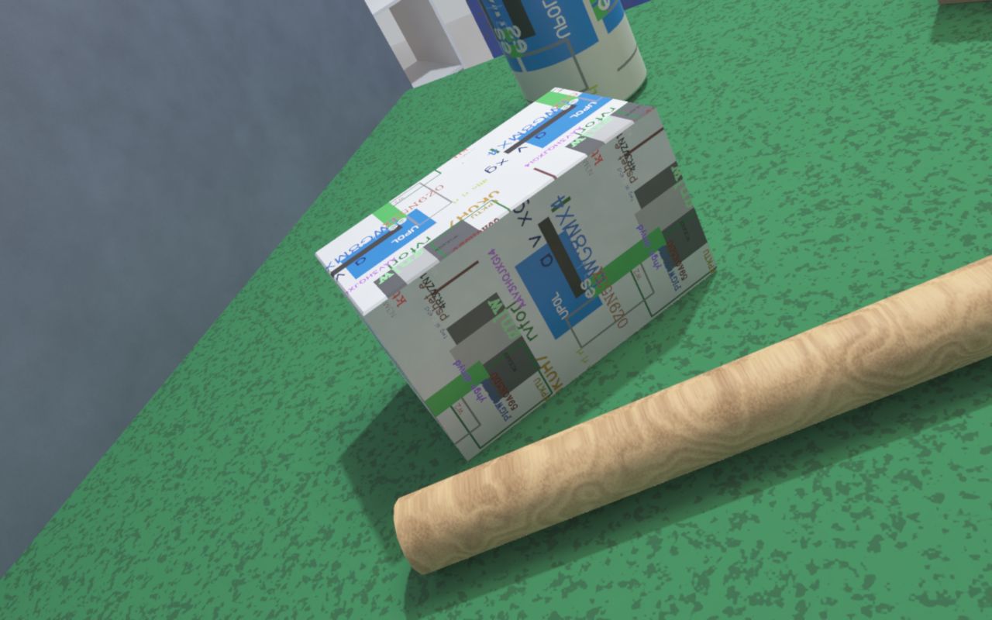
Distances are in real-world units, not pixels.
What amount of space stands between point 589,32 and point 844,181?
183 mm

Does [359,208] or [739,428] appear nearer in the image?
[739,428]

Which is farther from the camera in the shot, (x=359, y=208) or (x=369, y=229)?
(x=359, y=208)

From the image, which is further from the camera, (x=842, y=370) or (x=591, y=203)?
(x=591, y=203)

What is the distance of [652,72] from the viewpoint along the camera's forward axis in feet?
1.575

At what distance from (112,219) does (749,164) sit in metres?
0.346

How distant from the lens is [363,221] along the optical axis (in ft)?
0.998

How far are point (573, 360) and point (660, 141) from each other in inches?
3.29

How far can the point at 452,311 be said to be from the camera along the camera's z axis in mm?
257

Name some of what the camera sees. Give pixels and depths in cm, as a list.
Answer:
- box (525, 260): 26.2 cm

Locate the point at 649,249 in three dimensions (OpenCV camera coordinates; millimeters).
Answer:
(56, -22, 283)

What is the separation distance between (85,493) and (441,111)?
371 mm

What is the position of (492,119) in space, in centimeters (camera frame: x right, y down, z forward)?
(-0.2, -13.3, 54.7)

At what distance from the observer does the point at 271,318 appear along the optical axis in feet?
1.504

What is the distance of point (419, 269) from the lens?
25.0cm

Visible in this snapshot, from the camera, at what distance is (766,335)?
0.860 feet

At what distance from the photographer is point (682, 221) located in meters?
0.285

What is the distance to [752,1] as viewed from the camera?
49.4 centimetres
